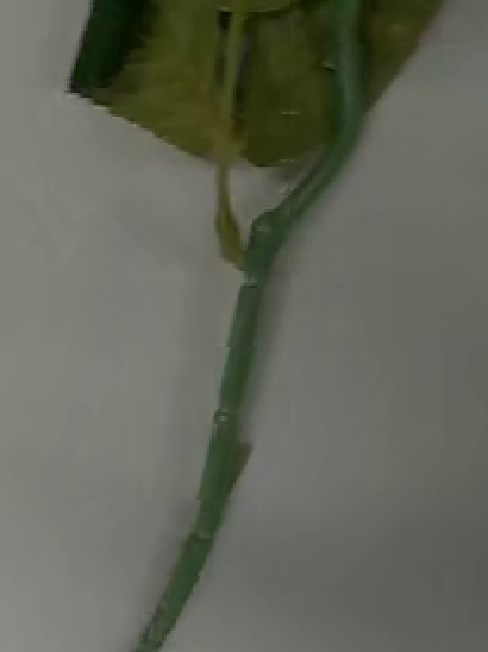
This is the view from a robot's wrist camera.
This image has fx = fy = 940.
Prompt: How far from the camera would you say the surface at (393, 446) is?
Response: 201 millimeters

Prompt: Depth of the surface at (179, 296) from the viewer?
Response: 190 millimeters

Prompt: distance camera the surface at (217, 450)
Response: 204 millimeters

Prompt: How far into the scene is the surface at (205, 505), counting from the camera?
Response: 211 millimeters

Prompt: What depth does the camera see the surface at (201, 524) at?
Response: 214 millimeters

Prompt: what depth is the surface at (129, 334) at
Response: 195 millimeters

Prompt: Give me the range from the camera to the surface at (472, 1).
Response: 158 millimeters

